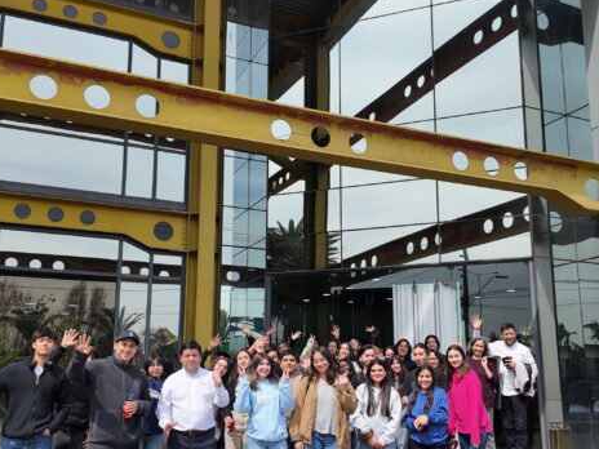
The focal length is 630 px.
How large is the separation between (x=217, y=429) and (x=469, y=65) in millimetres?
9633

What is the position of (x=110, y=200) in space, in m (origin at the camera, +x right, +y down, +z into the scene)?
(-4.03, -0.50, 13.51)

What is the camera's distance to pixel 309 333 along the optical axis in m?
13.8

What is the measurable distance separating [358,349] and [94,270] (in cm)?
643

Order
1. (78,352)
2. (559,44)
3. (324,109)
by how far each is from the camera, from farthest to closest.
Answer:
1. (324,109)
2. (559,44)
3. (78,352)

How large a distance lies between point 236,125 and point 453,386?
4396 mm

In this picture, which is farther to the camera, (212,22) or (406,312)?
(212,22)

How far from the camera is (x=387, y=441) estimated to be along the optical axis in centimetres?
645

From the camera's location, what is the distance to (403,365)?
8.33 meters

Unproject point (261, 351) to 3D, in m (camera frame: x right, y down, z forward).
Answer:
(-0.42, 1.41, 6.90)

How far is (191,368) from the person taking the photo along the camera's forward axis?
20.2 ft

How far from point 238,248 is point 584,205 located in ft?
25.1

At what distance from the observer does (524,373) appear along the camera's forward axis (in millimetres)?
8266

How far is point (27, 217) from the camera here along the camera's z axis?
12779 mm

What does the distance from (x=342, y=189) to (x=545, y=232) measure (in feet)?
14.4

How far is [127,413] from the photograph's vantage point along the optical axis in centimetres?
555

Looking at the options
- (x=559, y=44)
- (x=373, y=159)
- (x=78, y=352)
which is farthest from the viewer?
(x=559, y=44)

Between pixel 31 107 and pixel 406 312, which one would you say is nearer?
pixel 31 107

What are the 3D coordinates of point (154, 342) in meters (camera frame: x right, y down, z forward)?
(-3.15, 2.56, 13.58)

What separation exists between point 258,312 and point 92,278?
145 inches

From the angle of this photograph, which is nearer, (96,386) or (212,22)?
(96,386)

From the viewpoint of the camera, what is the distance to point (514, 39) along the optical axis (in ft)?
42.2

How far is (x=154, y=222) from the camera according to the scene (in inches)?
545
